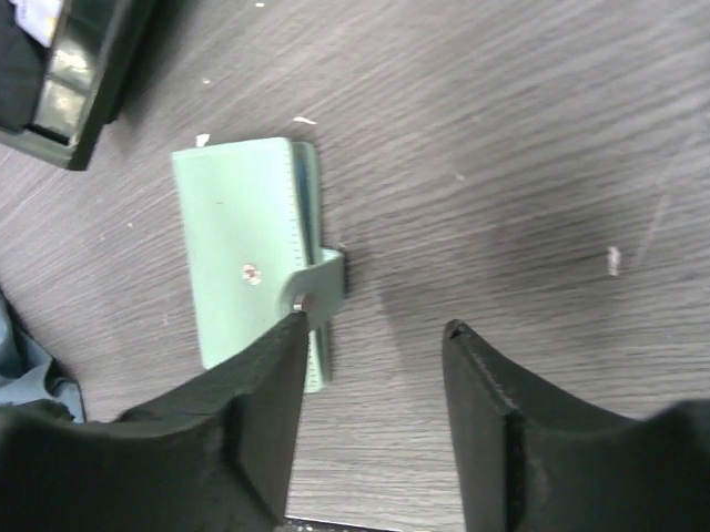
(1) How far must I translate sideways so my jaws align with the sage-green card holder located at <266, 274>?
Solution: left: 4.5cm
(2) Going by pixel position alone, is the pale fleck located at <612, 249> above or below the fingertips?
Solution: above
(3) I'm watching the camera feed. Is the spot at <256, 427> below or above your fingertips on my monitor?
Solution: below
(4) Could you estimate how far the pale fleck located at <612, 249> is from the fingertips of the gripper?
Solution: 7.4cm
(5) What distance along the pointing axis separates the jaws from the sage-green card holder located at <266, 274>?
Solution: 4.5cm
